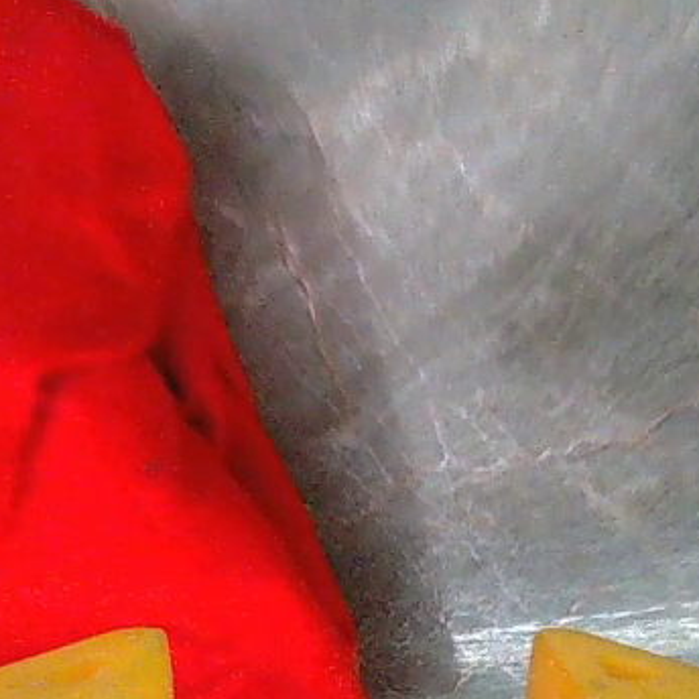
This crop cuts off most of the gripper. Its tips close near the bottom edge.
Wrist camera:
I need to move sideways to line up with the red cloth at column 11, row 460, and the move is 0.055 m to the left.
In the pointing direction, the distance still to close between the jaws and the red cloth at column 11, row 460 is 0.040 m.
